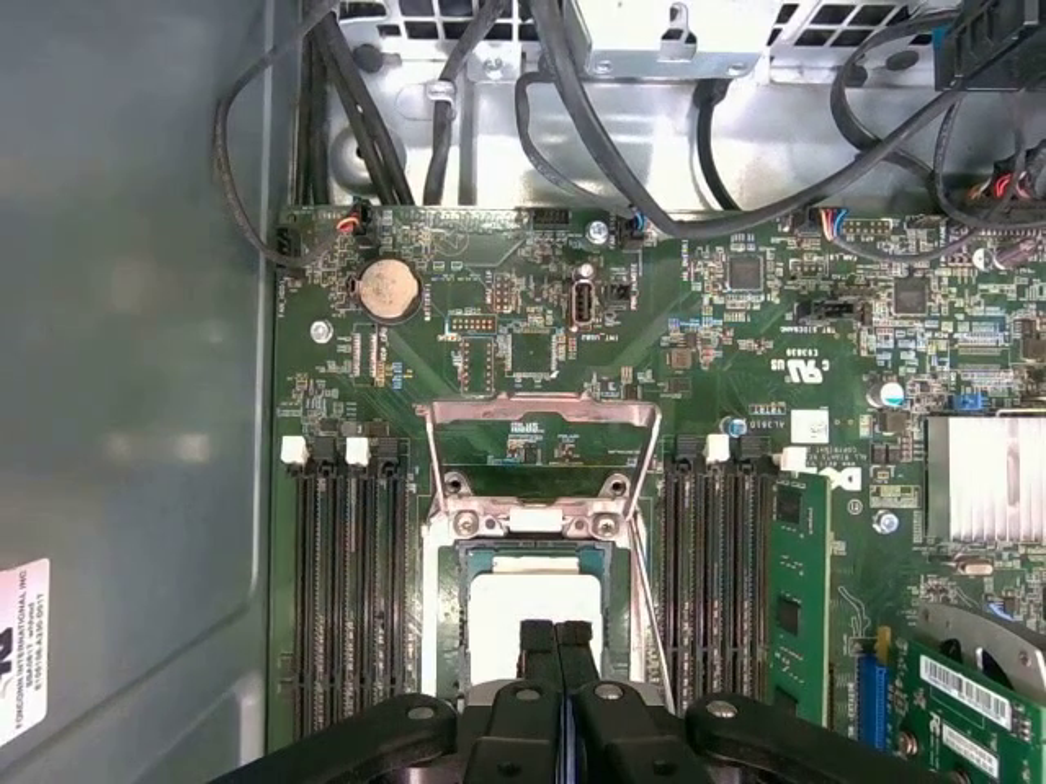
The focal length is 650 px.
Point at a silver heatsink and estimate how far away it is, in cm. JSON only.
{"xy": [986, 461], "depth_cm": 21.0}
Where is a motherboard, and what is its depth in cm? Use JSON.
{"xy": [742, 449], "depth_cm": 20.5}
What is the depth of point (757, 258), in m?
0.22
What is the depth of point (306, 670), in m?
0.22
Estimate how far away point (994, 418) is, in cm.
21.4
